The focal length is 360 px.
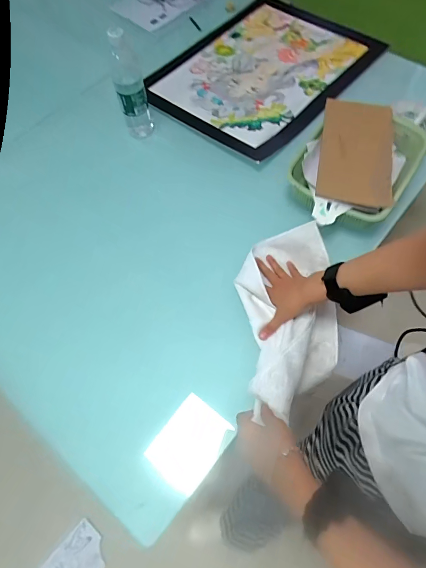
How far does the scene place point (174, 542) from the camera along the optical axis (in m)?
1.11

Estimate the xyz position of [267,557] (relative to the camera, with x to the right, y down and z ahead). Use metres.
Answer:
(0.170, 0.859, 1.122)

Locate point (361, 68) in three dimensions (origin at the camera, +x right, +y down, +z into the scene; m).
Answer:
(0.477, -0.691, 1.145)

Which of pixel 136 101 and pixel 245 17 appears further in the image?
pixel 245 17

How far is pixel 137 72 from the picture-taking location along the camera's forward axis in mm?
827

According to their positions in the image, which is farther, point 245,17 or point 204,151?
point 245,17

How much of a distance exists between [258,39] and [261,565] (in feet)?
5.50

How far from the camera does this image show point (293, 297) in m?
0.63

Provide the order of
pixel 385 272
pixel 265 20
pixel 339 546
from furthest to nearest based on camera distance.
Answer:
pixel 265 20 > pixel 385 272 > pixel 339 546

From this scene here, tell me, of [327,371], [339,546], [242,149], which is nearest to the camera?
[339,546]

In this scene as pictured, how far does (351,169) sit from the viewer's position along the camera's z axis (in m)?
0.90

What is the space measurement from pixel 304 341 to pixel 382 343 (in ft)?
2.76

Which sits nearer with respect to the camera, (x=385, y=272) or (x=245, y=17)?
(x=385, y=272)

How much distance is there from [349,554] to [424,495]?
0.11m

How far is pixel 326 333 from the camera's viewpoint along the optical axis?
626 mm

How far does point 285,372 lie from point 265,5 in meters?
1.32

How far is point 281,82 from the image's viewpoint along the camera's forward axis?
1038 mm

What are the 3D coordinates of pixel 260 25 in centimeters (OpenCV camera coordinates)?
(16.1, -87.1, 120.7)

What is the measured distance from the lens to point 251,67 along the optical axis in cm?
107.1

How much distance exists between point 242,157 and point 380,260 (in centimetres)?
49.9

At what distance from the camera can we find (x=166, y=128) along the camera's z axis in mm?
938

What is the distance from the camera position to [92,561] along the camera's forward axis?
112.1 cm

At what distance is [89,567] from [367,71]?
70.42 inches
